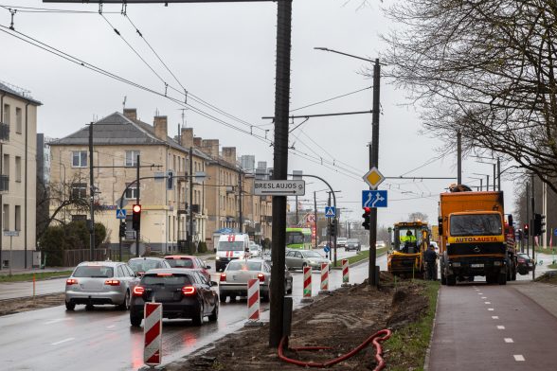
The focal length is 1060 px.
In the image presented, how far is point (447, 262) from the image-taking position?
40.6m

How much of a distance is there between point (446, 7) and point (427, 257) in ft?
107

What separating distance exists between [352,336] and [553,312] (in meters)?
5.18

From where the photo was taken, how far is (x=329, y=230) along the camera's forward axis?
240ft

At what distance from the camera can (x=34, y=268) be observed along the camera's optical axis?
68.9 m

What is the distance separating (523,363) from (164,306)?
12.3 metres

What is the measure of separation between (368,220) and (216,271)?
26426mm

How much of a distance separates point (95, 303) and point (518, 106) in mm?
13630

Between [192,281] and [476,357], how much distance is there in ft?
36.1

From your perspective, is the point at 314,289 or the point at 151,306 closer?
the point at 151,306

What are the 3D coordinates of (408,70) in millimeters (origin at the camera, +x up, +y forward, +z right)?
(2925, 26735, 3308)

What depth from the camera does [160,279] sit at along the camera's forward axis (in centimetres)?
2527

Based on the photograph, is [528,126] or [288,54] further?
[528,126]

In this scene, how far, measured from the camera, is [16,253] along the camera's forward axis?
69.1 m

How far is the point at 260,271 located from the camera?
112ft

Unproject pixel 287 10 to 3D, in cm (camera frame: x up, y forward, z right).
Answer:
(282, 1707, 15)

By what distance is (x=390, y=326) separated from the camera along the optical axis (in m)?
23.1

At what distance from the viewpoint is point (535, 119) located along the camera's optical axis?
3032cm

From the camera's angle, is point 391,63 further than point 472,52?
Yes

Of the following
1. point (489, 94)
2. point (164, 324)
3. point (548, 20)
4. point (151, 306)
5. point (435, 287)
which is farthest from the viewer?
point (435, 287)

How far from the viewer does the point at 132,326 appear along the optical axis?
2502cm

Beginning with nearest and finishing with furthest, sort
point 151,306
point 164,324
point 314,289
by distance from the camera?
point 151,306, point 164,324, point 314,289

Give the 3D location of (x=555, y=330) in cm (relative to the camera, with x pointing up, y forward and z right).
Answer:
(-268, 1926, 509)
